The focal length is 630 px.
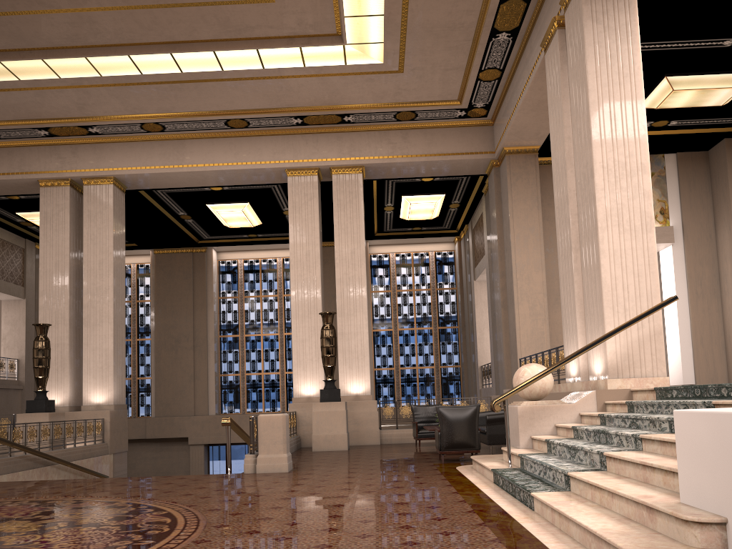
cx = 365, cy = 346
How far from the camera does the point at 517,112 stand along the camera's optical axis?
39.6ft

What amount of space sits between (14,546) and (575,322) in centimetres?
713

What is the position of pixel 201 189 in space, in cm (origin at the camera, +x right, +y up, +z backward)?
(-419, 403, -1608)

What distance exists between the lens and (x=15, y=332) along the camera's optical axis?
1922 cm

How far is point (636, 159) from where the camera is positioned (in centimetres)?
783

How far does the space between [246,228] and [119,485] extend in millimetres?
13163

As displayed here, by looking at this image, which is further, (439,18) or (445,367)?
(445,367)

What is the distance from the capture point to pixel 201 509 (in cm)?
578

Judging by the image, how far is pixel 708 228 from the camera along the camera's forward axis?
46.7 ft

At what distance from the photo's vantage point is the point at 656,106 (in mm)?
11970

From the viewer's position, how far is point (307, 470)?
28.9 ft

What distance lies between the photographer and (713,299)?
14.1 metres

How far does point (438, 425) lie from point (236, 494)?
5815mm

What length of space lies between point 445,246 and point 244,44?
1177cm

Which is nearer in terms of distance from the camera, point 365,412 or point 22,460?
point 22,460

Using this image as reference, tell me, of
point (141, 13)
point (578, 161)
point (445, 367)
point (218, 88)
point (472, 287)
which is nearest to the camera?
point (578, 161)

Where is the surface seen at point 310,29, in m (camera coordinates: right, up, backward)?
(-0.97, 5.54, -11.00)

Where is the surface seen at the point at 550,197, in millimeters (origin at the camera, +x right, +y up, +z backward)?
(4202, 3404, -14376)

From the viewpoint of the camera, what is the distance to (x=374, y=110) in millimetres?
13670

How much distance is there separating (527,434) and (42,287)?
468 inches

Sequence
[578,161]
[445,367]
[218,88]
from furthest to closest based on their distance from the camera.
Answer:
1. [445,367]
2. [218,88]
3. [578,161]

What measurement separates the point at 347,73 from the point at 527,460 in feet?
29.2

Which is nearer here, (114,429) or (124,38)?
(124,38)
